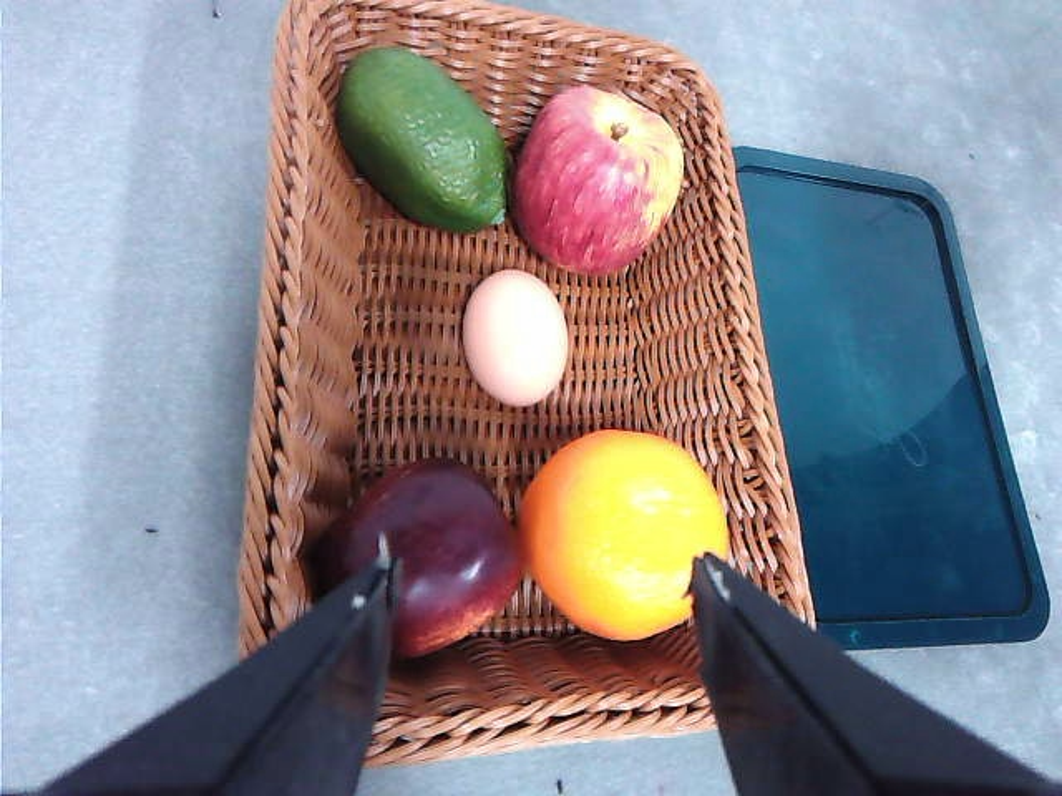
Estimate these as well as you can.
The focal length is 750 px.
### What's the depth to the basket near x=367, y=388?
30.9cm

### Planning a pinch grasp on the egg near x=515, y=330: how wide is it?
4.2cm

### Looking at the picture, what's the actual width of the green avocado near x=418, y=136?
5.5cm

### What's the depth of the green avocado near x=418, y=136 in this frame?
30.0cm

